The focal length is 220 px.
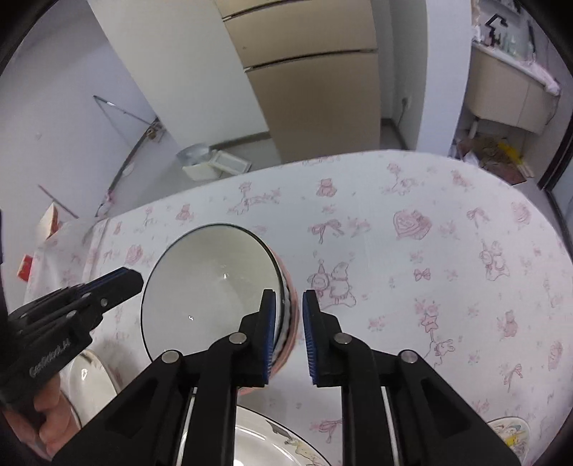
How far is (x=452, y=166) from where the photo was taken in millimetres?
230

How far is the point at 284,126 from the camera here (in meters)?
0.912

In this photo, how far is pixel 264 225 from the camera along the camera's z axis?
0.256m

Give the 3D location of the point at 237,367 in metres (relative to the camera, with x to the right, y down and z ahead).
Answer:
(-0.017, 0.044, 0.066)

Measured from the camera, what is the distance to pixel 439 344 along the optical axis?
0.147 metres

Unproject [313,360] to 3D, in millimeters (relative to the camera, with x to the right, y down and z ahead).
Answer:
(11, 46, 74)

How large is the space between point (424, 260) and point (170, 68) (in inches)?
64.63

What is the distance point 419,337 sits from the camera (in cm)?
15.7

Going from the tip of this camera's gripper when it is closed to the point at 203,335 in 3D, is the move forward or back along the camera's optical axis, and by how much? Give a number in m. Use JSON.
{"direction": "forward", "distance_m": 0.023}

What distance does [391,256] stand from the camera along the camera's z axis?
7.93 inches

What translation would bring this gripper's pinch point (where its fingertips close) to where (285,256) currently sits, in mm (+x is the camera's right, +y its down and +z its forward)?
(0, -19, 101)

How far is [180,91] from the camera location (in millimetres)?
1139

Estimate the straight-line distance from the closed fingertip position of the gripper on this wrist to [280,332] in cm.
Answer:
2.5

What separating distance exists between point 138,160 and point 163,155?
56.9cm

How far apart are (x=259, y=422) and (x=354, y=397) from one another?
0.433 ft

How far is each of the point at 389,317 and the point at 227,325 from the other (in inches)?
5.51

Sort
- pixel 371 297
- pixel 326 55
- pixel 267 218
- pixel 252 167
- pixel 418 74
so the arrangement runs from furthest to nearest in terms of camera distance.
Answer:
pixel 252 167
pixel 418 74
pixel 326 55
pixel 267 218
pixel 371 297

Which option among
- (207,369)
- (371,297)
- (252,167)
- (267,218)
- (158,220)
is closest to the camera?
(207,369)

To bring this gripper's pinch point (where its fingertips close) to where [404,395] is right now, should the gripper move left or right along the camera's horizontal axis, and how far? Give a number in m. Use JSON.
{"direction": "right", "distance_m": 0.038}

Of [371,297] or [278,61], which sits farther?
[278,61]

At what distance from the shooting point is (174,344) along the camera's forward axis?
13.6 cm

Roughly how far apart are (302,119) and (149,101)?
4.025 feet

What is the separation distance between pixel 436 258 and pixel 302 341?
15.6 centimetres

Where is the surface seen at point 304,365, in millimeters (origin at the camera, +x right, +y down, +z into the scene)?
(17, 112, 173)

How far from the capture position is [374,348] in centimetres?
16.5

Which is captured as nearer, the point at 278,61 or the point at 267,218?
the point at 267,218
